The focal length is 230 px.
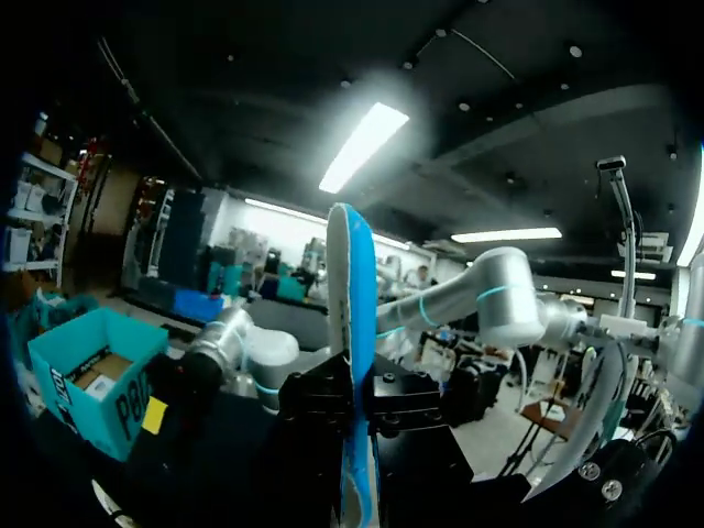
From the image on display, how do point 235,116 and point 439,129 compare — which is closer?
point 439,129

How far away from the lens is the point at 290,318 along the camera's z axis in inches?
77.34

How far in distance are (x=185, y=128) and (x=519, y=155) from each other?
4775mm

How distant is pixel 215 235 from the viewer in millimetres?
4069

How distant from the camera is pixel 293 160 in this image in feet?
10.95

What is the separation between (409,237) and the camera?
4719mm

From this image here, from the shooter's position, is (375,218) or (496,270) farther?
(375,218)

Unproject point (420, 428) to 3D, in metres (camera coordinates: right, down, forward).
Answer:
(0.021, 0.054, 0.064)

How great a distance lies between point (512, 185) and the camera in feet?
8.05

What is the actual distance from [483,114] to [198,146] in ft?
14.45

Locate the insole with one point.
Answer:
(351,318)

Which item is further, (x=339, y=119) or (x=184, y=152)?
(x=184, y=152)

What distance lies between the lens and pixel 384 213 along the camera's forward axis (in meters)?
4.65

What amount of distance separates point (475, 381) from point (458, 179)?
246.9 cm

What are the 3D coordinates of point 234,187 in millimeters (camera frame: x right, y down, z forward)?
(-2562, -1715, 4112)

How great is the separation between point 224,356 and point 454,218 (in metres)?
4.28

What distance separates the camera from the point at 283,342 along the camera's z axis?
0.39m

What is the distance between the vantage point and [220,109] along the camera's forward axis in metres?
2.17
